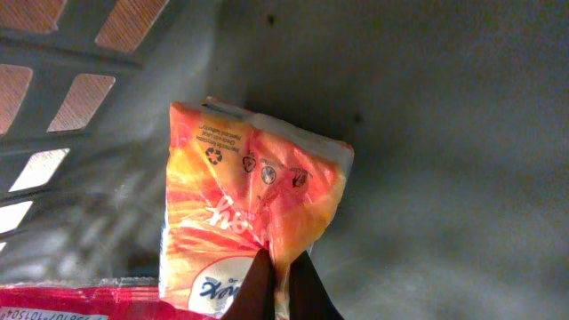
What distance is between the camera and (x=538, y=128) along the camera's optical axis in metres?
0.078

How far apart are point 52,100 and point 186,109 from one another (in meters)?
0.039

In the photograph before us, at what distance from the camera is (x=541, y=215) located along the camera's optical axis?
83 mm

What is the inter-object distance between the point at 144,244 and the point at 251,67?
96 millimetres

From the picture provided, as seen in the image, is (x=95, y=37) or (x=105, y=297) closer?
(x=95, y=37)

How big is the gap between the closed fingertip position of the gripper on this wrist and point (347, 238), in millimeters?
25

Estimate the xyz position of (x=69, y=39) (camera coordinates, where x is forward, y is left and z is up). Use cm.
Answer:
(7.1, 5.4, 3.0)

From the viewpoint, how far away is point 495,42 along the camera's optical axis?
76 millimetres

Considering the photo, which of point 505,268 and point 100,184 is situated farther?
point 100,184

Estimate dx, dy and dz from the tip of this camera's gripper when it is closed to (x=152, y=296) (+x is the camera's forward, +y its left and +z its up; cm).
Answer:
(2.4, 5.4, -2.3)

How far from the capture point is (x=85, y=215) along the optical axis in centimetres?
13.8

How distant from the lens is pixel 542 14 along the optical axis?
0.235ft

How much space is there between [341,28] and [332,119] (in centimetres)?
2.8

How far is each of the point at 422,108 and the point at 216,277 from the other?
83 millimetres

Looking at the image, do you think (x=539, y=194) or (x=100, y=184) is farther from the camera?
(x=100, y=184)

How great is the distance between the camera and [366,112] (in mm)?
91

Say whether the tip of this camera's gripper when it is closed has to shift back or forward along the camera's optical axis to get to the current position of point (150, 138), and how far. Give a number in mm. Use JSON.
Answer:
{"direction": "forward", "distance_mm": 21}

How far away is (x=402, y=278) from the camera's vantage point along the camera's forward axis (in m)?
0.102

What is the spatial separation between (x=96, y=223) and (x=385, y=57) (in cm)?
14.7

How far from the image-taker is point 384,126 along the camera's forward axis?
9.0cm

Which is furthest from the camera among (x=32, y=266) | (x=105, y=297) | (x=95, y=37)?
(x=32, y=266)

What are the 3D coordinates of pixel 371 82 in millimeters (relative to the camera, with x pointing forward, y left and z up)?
(88, -26, 24)

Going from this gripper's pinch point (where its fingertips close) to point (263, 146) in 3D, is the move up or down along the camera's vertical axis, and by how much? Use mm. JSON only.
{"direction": "up", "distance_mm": 38}

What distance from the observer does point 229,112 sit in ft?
0.294

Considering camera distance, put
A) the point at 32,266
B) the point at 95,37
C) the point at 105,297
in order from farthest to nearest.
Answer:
the point at 32,266 > the point at 105,297 > the point at 95,37

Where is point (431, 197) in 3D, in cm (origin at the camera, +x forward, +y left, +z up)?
(9.1, -4.6, -1.2)
